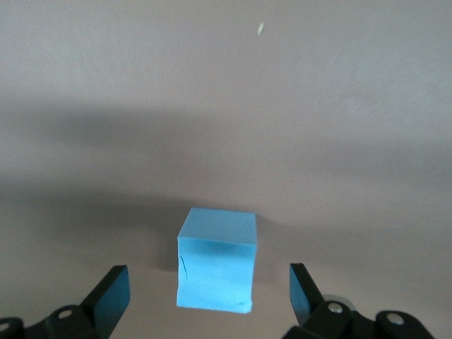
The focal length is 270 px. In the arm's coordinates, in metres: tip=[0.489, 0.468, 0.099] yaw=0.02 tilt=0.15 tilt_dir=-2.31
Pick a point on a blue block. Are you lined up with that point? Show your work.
Blue block: at (217, 240)
Where the gripper would land: (216, 243)
Error right in the picture ≈ 0.000 m
Error up in the picture ≈ 0.002 m
Picture right, in the arm's axes = (cos(yaw), sin(yaw)) = (cos(0.02), sin(0.02)) = (1.000, 0.020)
Picture up, in the arm's axes = (-sin(yaw), cos(yaw)) = (-0.020, 1.000)
Move = error right × picture right + error up × picture up = 0.000 × (1.000, 0.020) + 0.002 × (-0.020, 1.000) = (0.000, 0.002) m
Target = tip + move = (0.489, 0.468) + (0.000, 0.002) = (0.489, 0.470) m
Length of the move = √(0.000² + 0.002²) = 0.002 m
Lined up (within 0.02 m)? 0.002 < 0.02, so yes
